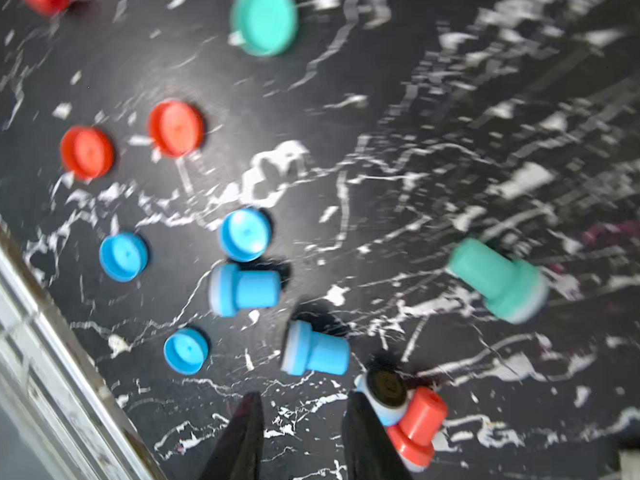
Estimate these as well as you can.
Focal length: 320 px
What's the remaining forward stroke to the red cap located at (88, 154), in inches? 4.5 in in the pointing direction.
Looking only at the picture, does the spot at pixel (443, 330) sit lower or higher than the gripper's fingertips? In the picture, the spot at pixel (443, 330) appears higher than the gripper's fingertips.
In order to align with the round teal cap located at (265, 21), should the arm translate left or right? Hmm, left.
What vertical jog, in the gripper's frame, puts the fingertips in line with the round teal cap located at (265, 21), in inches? Shift 3.9 in up.
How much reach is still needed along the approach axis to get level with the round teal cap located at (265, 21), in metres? Looks like 0.106 m.
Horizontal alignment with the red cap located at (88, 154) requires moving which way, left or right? Left, judging by the image.
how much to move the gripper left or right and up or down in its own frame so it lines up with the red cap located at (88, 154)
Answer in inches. Go 4.9 in left and 1.5 in up.
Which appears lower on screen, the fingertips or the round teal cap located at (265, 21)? In the camera image, the fingertips appear lower than the round teal cap located at (265, 21).
